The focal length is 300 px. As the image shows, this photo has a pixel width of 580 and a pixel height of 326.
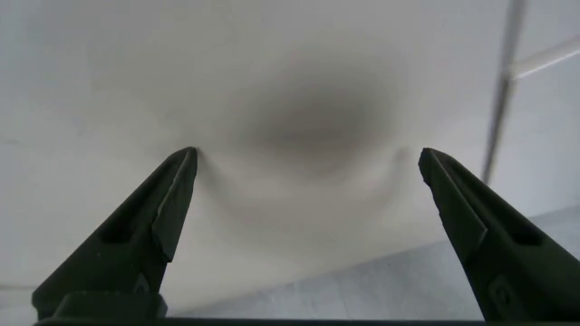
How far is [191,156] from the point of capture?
14.0 cm
